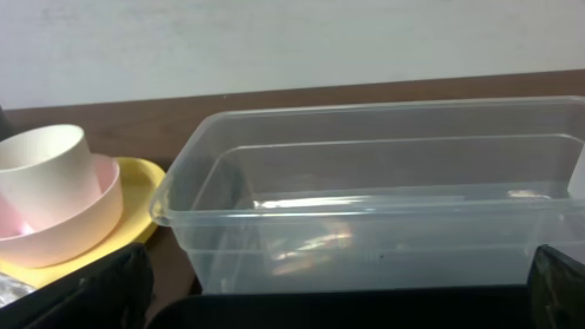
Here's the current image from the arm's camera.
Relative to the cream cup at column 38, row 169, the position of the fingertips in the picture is lower.
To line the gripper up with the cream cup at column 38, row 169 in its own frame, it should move 22.9 cm to the left and 7.1 cm down.
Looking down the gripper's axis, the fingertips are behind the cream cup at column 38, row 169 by 18.2 cm.
